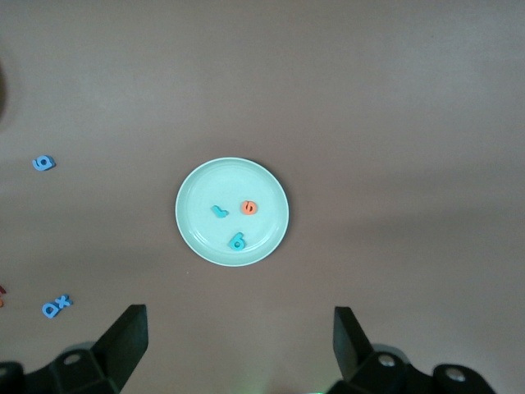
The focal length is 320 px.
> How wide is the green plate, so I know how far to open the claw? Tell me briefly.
Around 20.0 cm across.
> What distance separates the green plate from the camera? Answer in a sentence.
The camera is 57.8 cm from the green plate.
